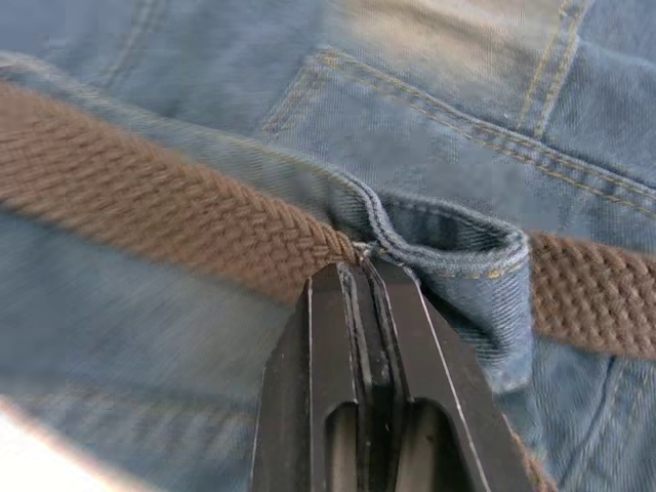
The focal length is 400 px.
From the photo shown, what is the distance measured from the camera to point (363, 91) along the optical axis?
131mm

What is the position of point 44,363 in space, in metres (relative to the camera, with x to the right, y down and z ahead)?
(-0.068, 0.030, 0.096)

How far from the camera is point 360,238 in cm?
10.1

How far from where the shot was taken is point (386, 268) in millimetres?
78

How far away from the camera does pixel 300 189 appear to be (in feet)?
0.358

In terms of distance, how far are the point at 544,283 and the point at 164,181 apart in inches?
3.94

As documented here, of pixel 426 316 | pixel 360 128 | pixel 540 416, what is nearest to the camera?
pixel 426 316

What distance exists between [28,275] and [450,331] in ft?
0.337

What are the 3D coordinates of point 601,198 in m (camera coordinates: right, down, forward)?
(0.079, -0.012, 0.113)

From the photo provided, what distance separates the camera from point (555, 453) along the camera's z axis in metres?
0.090

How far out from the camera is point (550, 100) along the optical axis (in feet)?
0.411

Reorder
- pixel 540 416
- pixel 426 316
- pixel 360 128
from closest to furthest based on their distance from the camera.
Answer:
pixel 426 316 < pixel 540 416 < pixel 360 128

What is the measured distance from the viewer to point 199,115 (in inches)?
5.01

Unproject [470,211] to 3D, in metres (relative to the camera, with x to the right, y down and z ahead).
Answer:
(0.034, -0.007, 0.094)

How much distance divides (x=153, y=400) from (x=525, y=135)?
12.7 centimetres

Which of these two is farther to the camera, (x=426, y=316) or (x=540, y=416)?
(x=540, y=416)

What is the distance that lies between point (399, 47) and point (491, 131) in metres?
0.043

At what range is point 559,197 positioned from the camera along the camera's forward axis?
0.380 ft

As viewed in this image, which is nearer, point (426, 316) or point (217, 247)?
point (426, 316)

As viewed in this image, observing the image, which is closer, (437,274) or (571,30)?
(437,274)

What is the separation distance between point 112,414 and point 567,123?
0.149 m

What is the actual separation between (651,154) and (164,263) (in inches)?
5.52

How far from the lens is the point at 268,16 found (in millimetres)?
141
